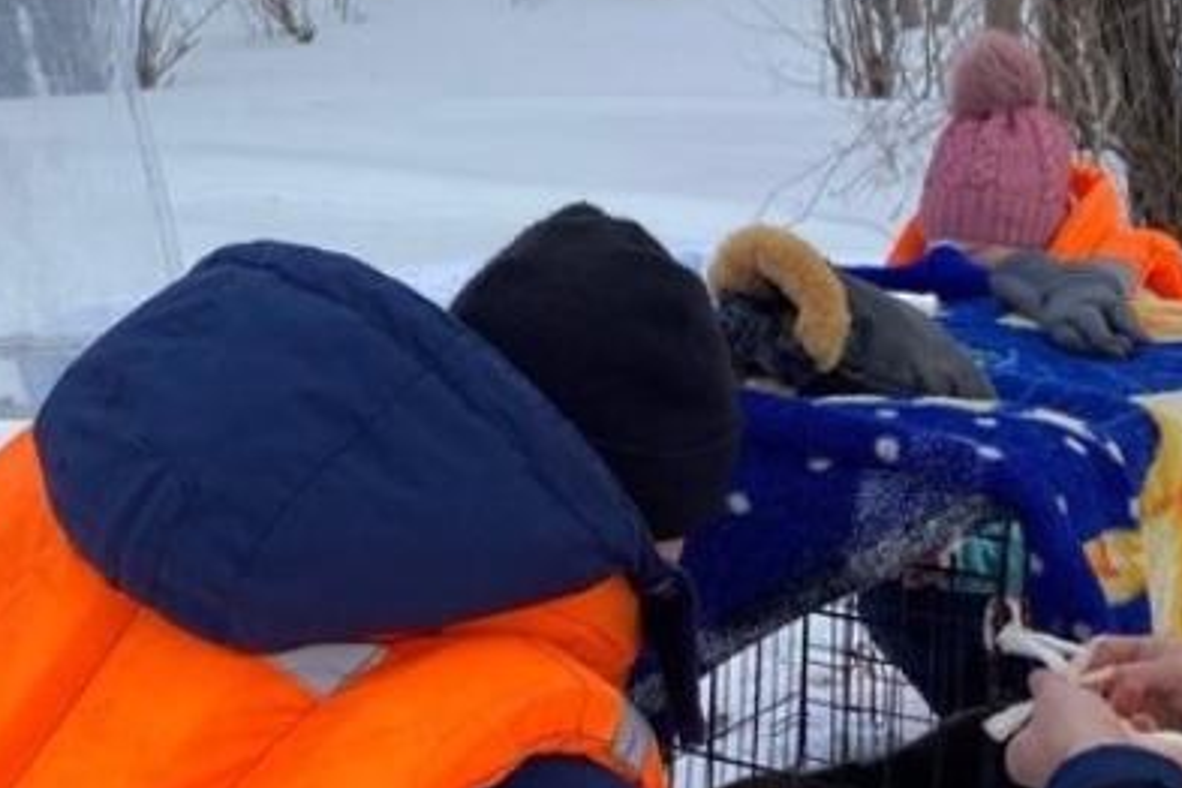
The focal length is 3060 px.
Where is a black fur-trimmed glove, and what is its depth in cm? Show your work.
Pixel: (828, 326)
Edge pixels: (708, 275), (991, 398)
Size in the image = √((991 − 708)² + (398 − 275)²) = 309 px
Physical size ≈ 26.8 cm
Depth = focal length × physical size / size in the image = 3060 × 26.8 / 309 = 265.4 cm
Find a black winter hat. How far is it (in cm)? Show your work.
Pixel: (618, 356)
Edge pixels: (527, 230), (723, 503)
Size in the image = √((723 − 527)² + (503 − 230)²) = 336 px
Physical size ≈ 22.9 cm
Depth = focal length × physical size / size in the image = 3060 × 22.9 / 336 = 208.6 cm
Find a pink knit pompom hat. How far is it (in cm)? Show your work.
Pixel: (997, 151)
Edge pixels: (994, 245), (1006, 31)
Size in the image = √((1006 − 994)² + (245 − 31)²) = 214 px
Physical size ≈ 27.3 cm
Depth = focal length × physical size / size in the image = 3060 × 27.3 / 214 = 390.4 cm
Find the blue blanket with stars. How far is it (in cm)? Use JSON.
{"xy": [1102, 548], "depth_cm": 248.9}
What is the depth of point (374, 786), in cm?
189.7
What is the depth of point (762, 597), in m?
2.602
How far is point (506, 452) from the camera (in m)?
1.939
